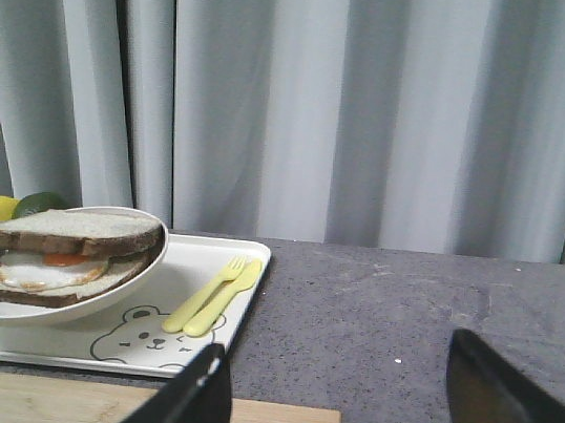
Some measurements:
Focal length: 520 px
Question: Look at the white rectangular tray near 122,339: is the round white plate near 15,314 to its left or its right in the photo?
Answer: Left

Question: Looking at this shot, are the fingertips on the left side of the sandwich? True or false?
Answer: False

